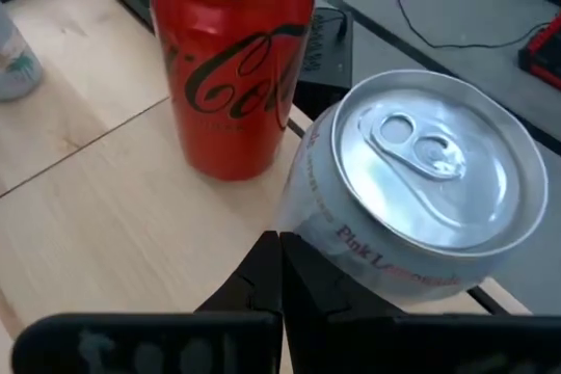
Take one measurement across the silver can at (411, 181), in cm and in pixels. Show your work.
True span ≈ 6.2 cm
Endpoints: (318, 119), (513, 248)
Apparent span = √((513 - 318)² + (248 - 119)²) = 234 px
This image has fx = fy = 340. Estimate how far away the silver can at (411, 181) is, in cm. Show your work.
Depth = focal length × true span / apparent span = 340 × 6.2 / 234 = 9.0 cm
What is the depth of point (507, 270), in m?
1.104
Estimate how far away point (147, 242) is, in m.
0.195
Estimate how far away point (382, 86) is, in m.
0.103
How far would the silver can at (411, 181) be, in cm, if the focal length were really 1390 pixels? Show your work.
Depth = focal length × true span / apparent span = 1390 × 6.2 / 234 = 36.8 cm
